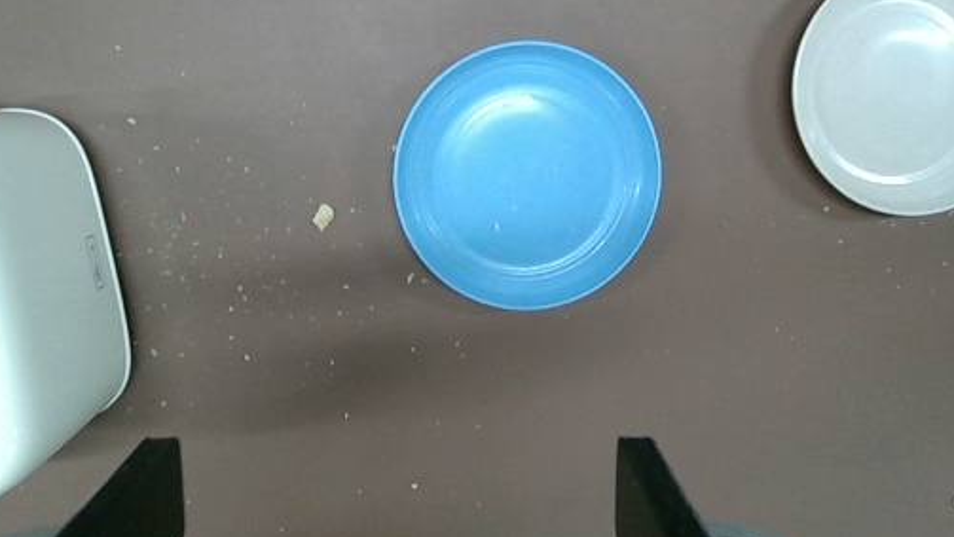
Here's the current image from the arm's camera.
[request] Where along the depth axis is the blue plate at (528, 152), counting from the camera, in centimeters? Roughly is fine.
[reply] The blue plate at (528, 152) sits about 55 centimeters away.
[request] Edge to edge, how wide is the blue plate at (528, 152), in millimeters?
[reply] Somewhere near 198 millimeters.
